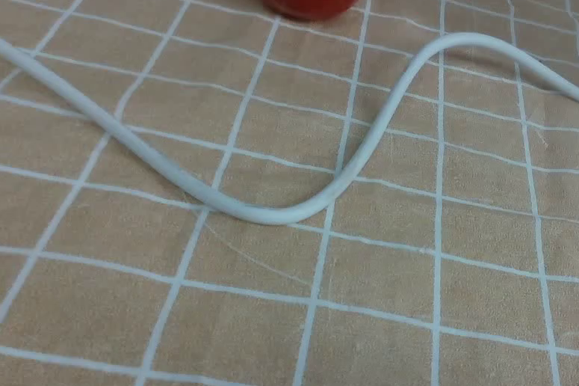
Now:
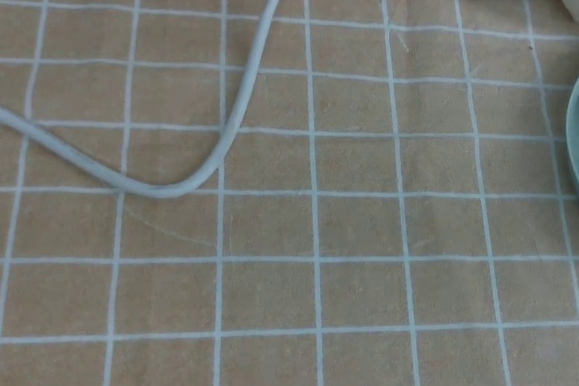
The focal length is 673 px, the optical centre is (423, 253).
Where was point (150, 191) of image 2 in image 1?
[242, 210]
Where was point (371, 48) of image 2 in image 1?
[508, 136]
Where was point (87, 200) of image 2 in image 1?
[161, 209]
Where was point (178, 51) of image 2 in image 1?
[299, 99]
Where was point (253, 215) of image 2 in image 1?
[361, 264]
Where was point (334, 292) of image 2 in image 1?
[457, 372]
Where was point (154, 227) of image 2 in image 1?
[235, 253]
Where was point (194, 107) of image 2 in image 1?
[307, 148]
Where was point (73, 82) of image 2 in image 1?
[177, 100]
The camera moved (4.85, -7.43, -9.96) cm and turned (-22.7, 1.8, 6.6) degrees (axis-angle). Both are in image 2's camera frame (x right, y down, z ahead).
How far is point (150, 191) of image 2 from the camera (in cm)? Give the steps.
Same point in image 1: (242, 210)
Lens distortion: small
With the camera's turn undone = (242, 210) rotated by (22.7, -1.8, -6.6) degrees = (177, -55)
Disparity in y = -55 − 191 = -246 px
Pixels from centre = -55 − 253 = -308 px
Depth = (focal length × move down − pixels from centre × move ahead) ÷ disparity = (673 × (-7.43) − (-308) × (-9.96)) ÷ (-246) = (-5000.39 − 3067.68) ÷ (-246) = -8068.07 ÷ (-246) = 32.8 cm
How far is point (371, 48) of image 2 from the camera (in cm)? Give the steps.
Same point in image 1: (508, 136)
Lens distortion: small
With the camera's turn undone = (508, 136) rotated by (22.7, -1.8, -6.6) degrees = (465, -185)
Disparity in y = -185 − 48 = -233 px
Pixels from centre = -185 − 253 = -438 px
Depth = (focal length × move down − pixels from centre × move ahead) ÷ disparity = (673 × (-7.43) − (-438) × (-9.96)) ÷ (-233) = (-5000.39 − 4362.48) ÷ (-233) = -9362.87 ÷ (-233) = 40.2 cm
